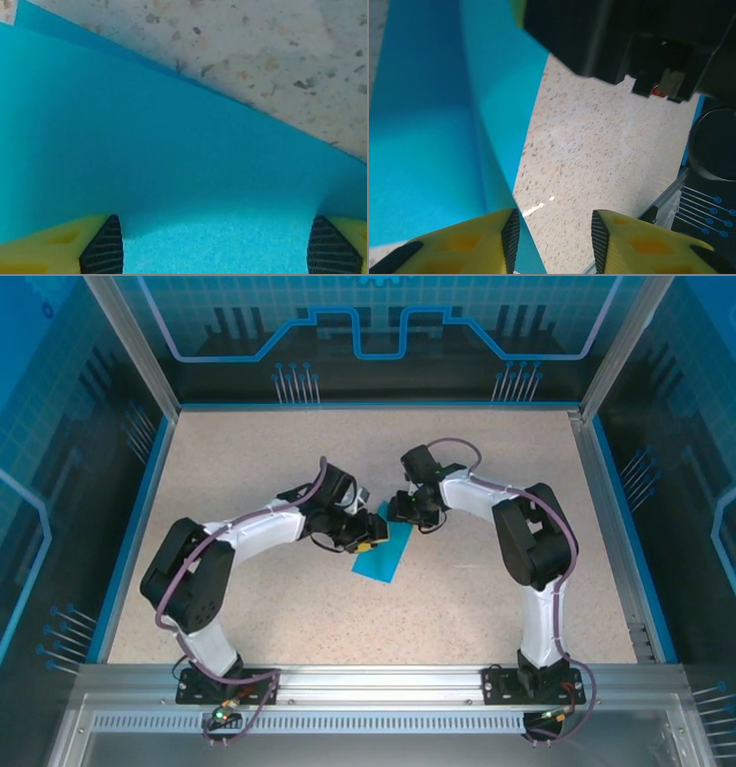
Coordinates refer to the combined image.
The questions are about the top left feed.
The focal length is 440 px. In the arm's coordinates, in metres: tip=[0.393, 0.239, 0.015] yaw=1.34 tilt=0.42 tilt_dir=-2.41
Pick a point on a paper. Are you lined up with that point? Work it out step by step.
Paper: pixel (131, 136)
Going straight down, the gripper lands at: (222, 229)
Error right in the image ≈ -0.020 m
Error up in the image ≈ 0.020 m
Image right, in the arm's axes = (cos(yaw), sin(yaw)) = (cos(1.34), sin(1.34)) = (0.229, 0.973)
Image up, in the arm's axes = (-sin(yaw), cos(yaw)) = (-0.973, 0.229)
Move = error right * image right + error up * image up = -0.020 * (0.229, 0.973) + 0.020 * (-0.973, 0.229) = (-0.024, -0.015) m
Target = tip + move = (0.393, 0.239) + (-0.024, -0.015) = (0.369, 0.224) m
Distance to move = sqrt((-0.024)^2 + (-0.015)^2) = 0.028 m
Lined up (within 0.02 m)? 0.028 >= 0.02, so no
